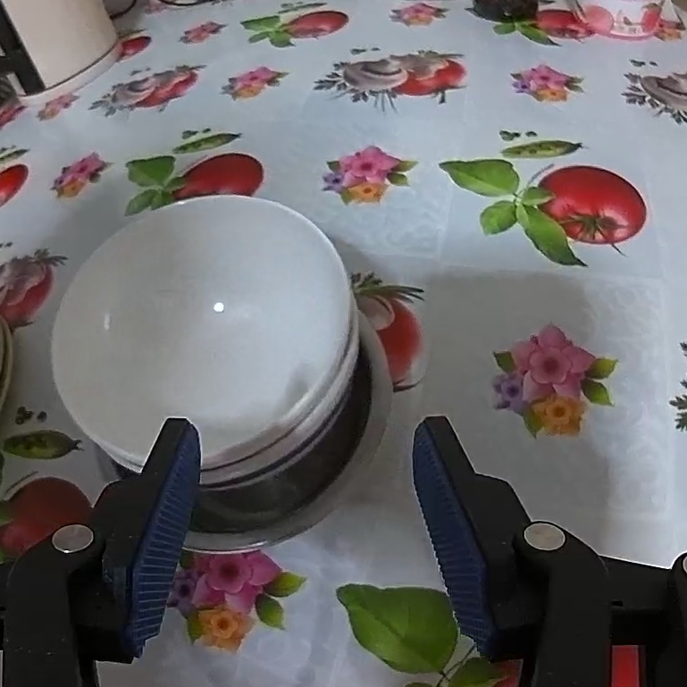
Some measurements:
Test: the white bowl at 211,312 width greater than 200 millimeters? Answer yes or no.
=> No.
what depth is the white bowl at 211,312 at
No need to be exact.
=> 21 centimeters.
